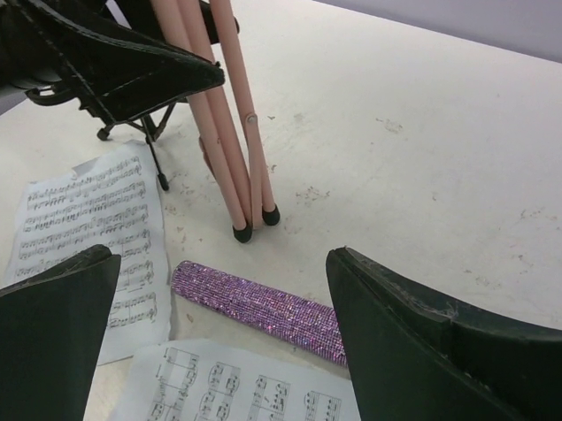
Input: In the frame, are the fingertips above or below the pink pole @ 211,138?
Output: Below.
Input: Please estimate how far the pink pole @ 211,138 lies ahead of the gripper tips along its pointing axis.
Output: 15.1 centimeters forward.
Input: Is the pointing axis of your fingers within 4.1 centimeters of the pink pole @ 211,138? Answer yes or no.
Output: No
